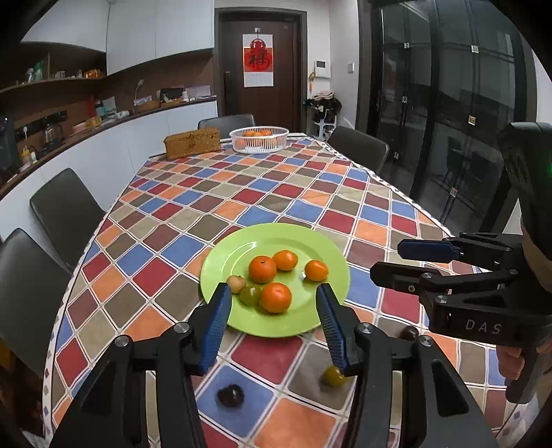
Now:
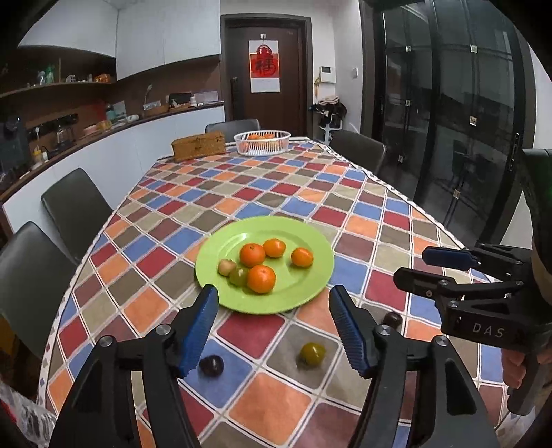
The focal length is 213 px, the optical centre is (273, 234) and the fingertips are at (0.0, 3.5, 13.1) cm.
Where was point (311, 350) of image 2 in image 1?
[334, 372]
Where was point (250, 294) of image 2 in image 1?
[264, 315]
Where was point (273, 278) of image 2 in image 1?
[288, 297]
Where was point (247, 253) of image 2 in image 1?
[257, 268]
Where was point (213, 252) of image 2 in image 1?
[217, 264]
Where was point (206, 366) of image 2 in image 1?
[225, 397]
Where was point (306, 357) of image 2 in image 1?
[330, 379]
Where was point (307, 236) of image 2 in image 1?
[317, 246]
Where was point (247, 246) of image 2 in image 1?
[257, 259]
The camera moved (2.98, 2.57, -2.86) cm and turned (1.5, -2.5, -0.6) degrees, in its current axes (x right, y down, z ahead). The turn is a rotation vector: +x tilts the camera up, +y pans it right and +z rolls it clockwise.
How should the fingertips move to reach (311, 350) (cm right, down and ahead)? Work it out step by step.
Same point in image 1: (334, 372)
Lens distortion: too large to triangulate
Estimated depth ≈ 20.1 cm
Right of the camera ≈ 4.1 cm
Down from the camera ≈ 12.4 cm
Offset = (right, down, depth) - fingertips = (4.1, 12.4, 20.1) - (0.0, 3.5, 13.1) = (4.1, 8.9, 7.0) cm
If I closed now, would that point be between the fingertips? no
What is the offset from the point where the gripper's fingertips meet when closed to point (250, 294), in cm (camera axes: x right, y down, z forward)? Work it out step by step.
Same point in image 1: (264, 315)
Lens distortion: too large to triangulate
Estimated depth ≈ 28.0 cm
Right of the camera ≈ -3.2 cm
Down from the camera ≈ 8.2 cm
Offset = (right, down, depth) - fingertips = (-3.2, 8.2, 28.0) - (0.0, 3.5, 13.1) = (-3.2, 4.7, 14.9) cm
If I closed now, would that point be between the fingertips? no
